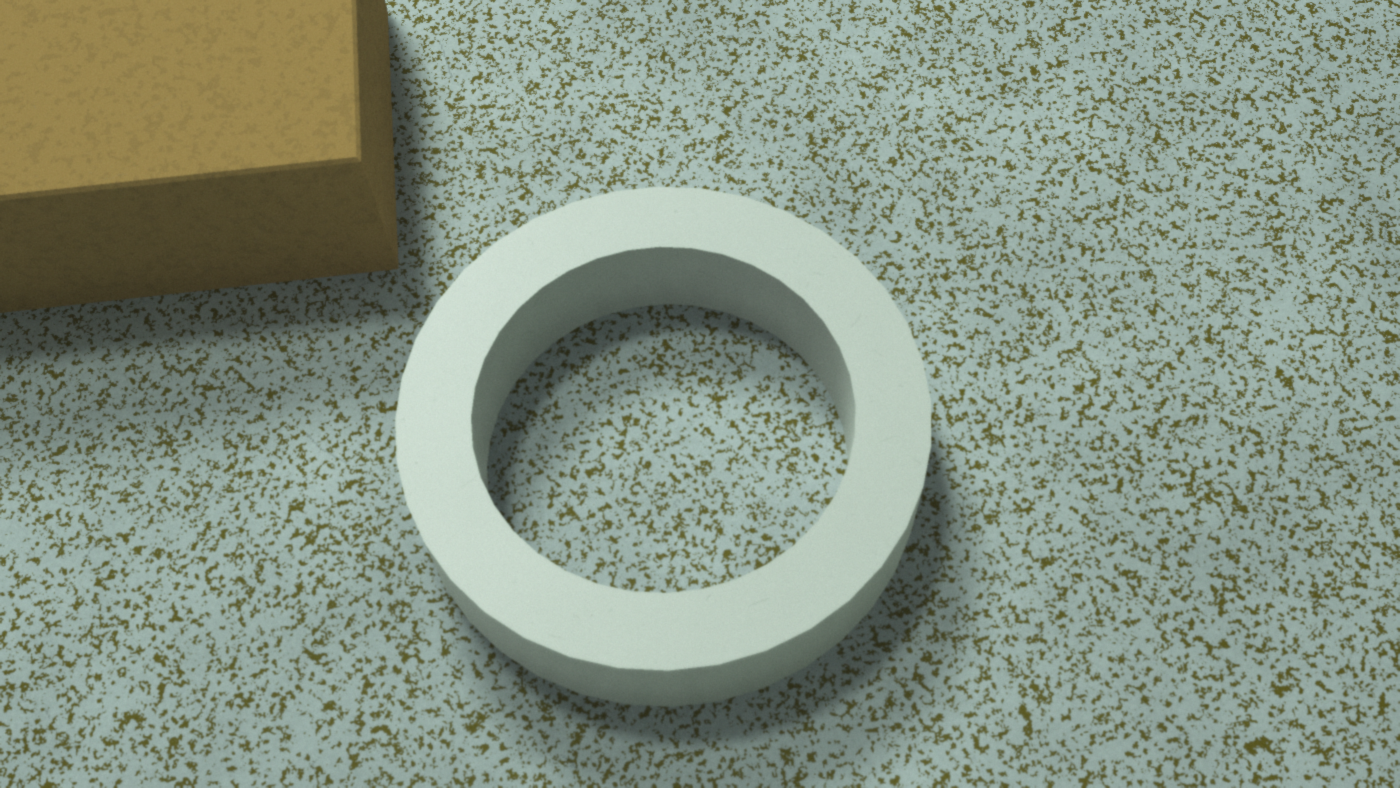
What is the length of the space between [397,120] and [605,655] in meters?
0.151

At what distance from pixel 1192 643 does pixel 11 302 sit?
0.261 m

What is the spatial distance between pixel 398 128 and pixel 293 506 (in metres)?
0.097

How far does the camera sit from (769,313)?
1.146 ft

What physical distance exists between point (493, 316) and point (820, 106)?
10.2 centimetres

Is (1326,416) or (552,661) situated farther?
(1326,416)

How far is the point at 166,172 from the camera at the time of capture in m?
0.326

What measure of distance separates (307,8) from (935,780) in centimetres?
20.4

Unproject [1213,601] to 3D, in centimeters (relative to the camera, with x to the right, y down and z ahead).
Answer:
(10.3, 4.2, 32.7)

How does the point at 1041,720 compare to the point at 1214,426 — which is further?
the point at 1214,426

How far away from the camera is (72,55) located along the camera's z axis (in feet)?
1.113

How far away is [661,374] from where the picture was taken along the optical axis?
35.2cm

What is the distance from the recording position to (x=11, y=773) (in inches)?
12.41

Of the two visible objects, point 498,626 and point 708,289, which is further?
point 708,289

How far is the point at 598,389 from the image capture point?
1.151ft

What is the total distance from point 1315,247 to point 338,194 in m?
0.214

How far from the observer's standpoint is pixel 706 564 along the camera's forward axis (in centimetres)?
33.2

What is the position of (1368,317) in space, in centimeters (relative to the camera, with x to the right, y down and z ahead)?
(14.6, -1.7, 35.6)

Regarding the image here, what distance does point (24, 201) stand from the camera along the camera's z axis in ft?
1.067

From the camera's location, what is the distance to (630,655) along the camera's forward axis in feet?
0.981

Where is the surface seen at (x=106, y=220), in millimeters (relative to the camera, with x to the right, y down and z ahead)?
(-122, -36, 334)
